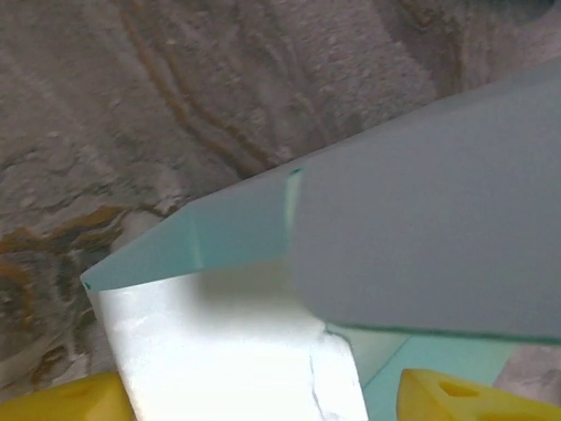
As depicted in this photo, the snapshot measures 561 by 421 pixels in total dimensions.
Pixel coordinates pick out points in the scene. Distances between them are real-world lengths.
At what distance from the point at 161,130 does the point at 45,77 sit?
0.095 ft

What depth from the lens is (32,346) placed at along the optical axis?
0.289 feet

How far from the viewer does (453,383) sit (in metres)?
0.081

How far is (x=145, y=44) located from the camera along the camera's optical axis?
0.107 metres

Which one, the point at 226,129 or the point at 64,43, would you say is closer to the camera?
the point at 64,43

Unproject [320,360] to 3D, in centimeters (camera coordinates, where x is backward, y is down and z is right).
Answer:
(-8.8, 3.1, 0.8)

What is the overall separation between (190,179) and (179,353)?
0.161 feet

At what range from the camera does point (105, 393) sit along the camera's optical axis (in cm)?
7.6

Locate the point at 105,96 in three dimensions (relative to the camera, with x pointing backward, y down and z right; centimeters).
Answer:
(-9.9, -2.6, -4.1)

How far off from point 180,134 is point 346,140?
2.80 inches

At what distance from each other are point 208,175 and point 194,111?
18mm

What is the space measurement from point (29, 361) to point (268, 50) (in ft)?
0.353

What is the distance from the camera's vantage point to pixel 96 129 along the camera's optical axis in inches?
3.85

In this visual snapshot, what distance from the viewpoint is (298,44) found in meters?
0.147

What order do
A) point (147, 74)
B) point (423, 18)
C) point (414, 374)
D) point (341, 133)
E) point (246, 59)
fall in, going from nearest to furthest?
1. point (414, 374)
2. point (147, 74)
3. point (246, 59)
4. point (341, 133)
5. point (423, 18)

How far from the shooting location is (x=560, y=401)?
1.410 feet

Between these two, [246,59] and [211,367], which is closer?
[211,367]

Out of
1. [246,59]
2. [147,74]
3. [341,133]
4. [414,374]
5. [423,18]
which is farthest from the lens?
[423,18]

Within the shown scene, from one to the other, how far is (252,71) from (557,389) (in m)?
0.450

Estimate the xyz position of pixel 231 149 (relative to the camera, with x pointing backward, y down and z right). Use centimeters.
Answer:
(-12.7, -1.8, -1.4)

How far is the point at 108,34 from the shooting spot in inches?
3.93

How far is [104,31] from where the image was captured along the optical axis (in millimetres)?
99

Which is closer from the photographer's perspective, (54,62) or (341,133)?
(54,62)
